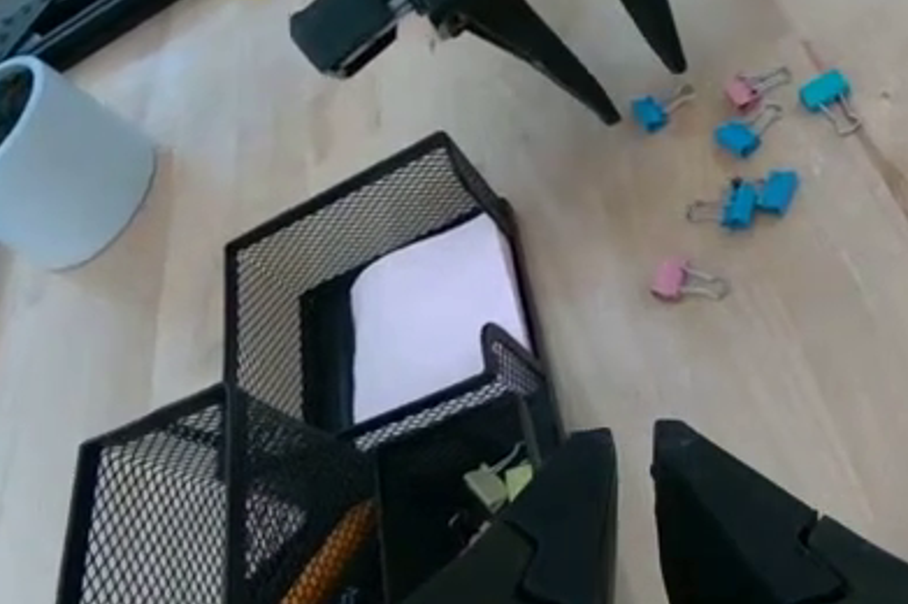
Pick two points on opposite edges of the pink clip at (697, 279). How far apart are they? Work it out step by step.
True size ≈ 2.4 cm
Edges: (653, 279), (723, 279)
Apparent size = 723 − 653 = 70 px
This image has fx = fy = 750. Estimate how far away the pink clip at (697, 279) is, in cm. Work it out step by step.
Depth = focal length × true size / apparent size = 750 × 2.4 / 70 = 25.7 cm
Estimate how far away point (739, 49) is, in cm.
30.3
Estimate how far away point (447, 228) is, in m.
0.314
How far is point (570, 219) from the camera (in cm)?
30.1
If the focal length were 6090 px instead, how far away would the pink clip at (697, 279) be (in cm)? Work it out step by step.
Depth = focal length × true size / apparent size = 6090 × 2.4 / 70 = 208.8 cm
